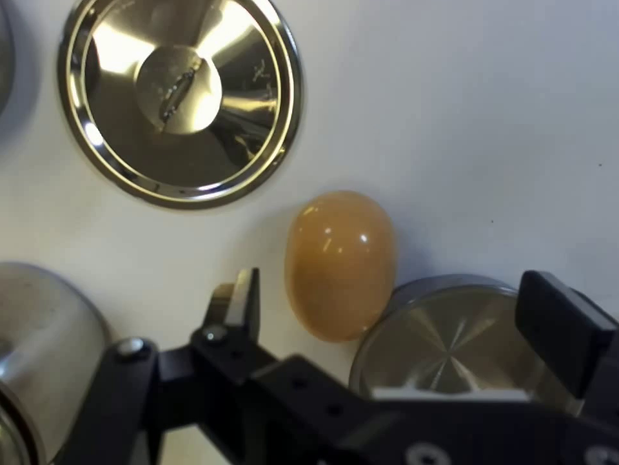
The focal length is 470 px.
The distance from the tan egg at pixel x=340, y=265 to the round lid at pixel x=181, y=97 is 95 mm.
Of the pair the tan egg at pixel x=340, y=265 and the spot at pixel x=351, y=429, the one farther out is the tan egg at pixel x=340, y=265.
Along the camera's viewing axis, the round lid at pixel x=181, y=97 is 193 mm out.
The actual distance between the spot at pixel x=297, y=86 and the shallow silver pan at pixel x=451, y=342 is close to 125 mm.
